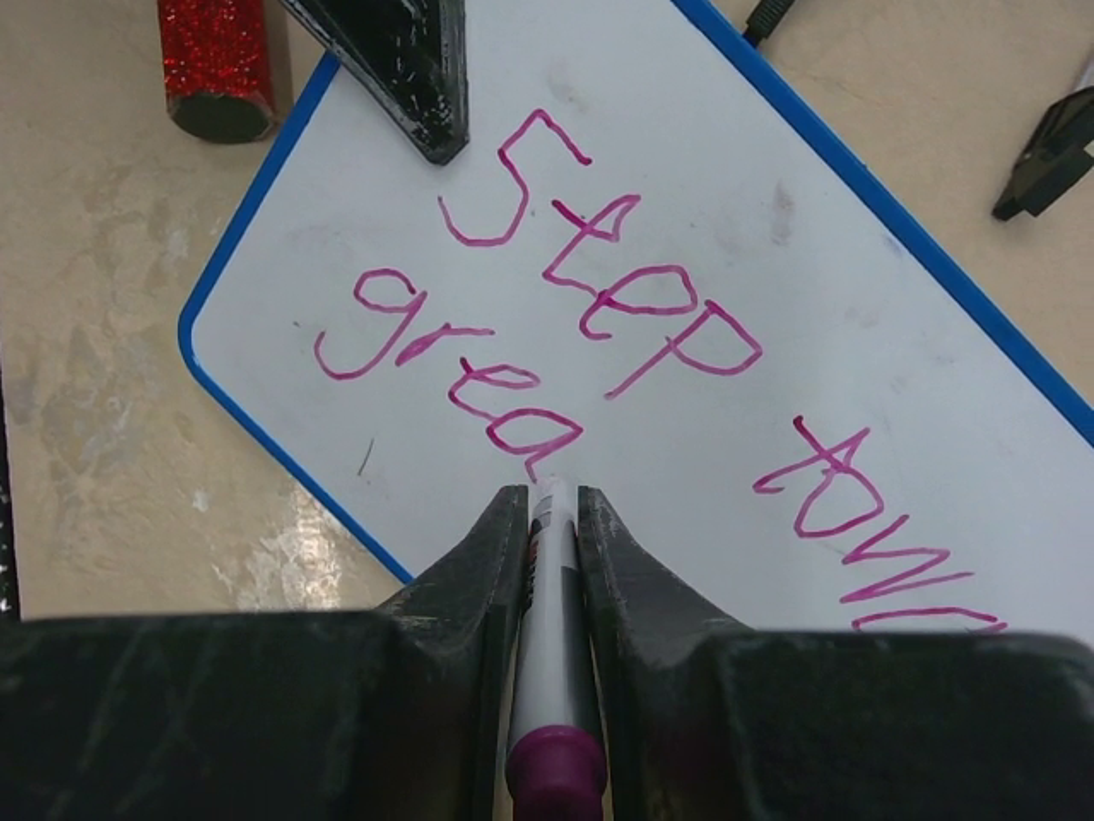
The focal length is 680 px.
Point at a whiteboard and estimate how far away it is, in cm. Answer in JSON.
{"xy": [655, 295], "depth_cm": 19.8}
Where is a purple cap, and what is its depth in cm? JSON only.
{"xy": [556, 768], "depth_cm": 7.2}
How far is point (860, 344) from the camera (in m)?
0.184
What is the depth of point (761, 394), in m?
0.198
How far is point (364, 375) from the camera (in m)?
0.237
